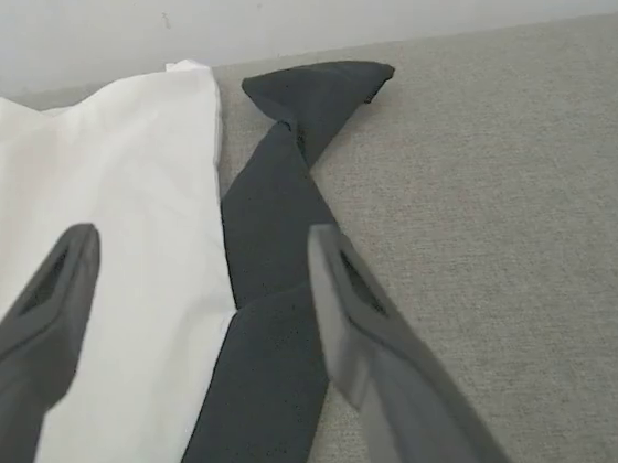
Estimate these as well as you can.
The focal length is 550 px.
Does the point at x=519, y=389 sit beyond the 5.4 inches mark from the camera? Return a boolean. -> true
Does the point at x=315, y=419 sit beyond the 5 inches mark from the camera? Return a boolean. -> true
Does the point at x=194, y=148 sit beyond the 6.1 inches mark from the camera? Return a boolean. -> true
